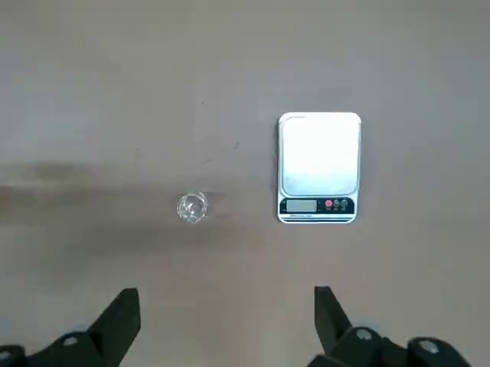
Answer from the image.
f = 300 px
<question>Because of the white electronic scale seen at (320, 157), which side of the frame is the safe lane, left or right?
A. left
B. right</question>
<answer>A. left</answer>
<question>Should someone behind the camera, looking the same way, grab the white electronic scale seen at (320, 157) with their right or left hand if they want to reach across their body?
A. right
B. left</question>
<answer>B. left</answer>
